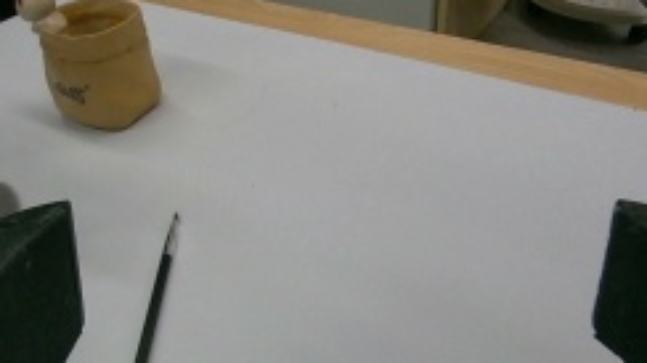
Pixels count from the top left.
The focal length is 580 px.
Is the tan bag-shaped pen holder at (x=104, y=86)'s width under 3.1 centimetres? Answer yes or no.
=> no
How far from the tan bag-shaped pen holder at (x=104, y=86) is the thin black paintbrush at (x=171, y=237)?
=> approx. 14.0 centimetres
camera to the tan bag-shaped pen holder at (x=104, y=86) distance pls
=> approx. 40.6 centimetres
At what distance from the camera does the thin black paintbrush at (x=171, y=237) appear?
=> approx. 32.9 centimetres
